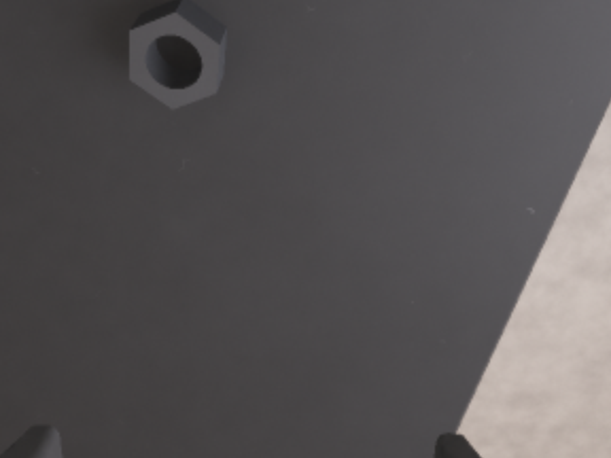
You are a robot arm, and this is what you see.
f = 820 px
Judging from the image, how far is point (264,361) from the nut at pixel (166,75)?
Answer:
Estimated: 15.7 cm.
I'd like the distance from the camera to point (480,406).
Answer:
It's 171.4 cm away.
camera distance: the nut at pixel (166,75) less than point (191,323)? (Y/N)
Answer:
Y
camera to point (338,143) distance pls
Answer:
Depth: 33.2 cm.
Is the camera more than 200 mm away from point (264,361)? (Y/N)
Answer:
Y
